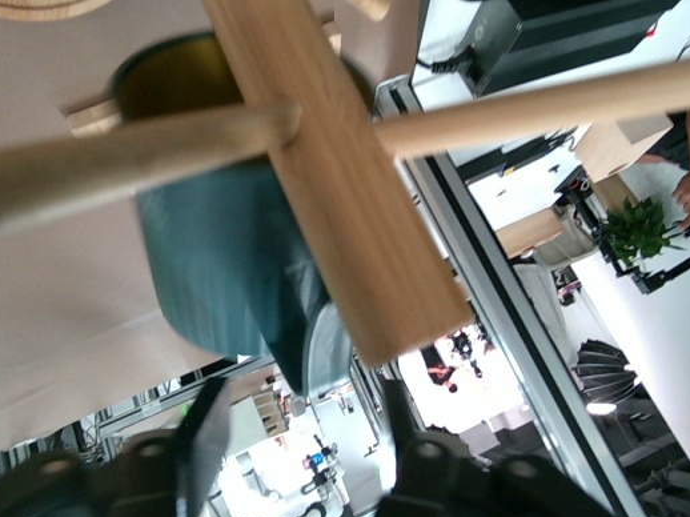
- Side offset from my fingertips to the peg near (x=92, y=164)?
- left 0.022 metres
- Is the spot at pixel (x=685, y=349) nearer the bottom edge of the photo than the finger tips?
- no
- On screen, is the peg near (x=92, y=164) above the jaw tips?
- yes
